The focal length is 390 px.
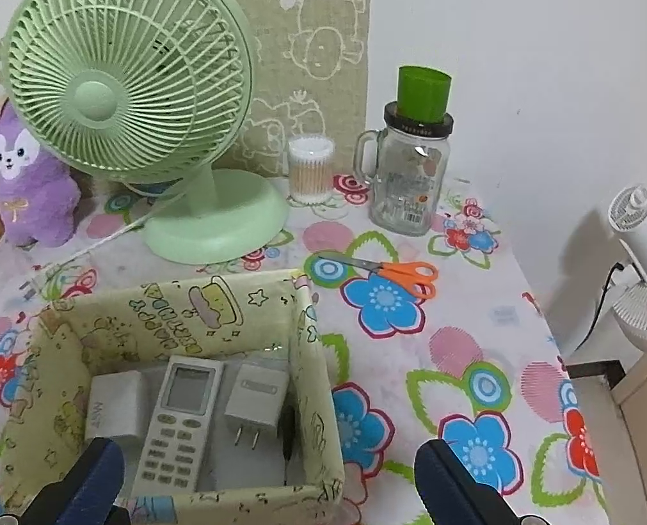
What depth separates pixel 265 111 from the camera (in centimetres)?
48.6

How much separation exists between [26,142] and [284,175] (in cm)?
35.2

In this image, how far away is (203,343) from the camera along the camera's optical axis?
0.29 meters

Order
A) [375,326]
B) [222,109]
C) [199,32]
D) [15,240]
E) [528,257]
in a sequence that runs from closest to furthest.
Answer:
[199,32] → [222,109] → [375,326] → [15,240] → [528,257]

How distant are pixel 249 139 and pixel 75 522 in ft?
1.65

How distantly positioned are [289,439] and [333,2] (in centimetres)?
45.8

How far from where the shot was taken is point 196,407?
25.9 cm

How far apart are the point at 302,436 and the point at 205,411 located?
7.3 cm

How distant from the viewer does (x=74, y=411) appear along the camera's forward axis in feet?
0.77

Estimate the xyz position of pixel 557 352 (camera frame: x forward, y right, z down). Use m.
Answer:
(0.347, 0.244, 0.079)

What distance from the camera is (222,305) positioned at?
0.27 metres

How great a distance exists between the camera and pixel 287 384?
276 millimetres

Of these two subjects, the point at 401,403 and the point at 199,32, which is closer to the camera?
the point at 199,32

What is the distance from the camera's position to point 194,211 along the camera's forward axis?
1.418ft

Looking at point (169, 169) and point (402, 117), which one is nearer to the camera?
point (169, 169)

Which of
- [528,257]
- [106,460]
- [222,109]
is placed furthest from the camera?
[528,257]

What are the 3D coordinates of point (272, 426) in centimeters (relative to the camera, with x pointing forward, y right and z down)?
(25.0, -3.4, 11.2)

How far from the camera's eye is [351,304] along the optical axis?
14.77 inches

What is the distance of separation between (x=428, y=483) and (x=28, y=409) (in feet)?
0.77

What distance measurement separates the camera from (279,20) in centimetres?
40.4

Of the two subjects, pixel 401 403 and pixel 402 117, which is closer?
pixel 401 403

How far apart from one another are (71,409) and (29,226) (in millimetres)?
307

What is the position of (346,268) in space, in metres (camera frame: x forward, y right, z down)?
(0.411, 0.024, 0.006)
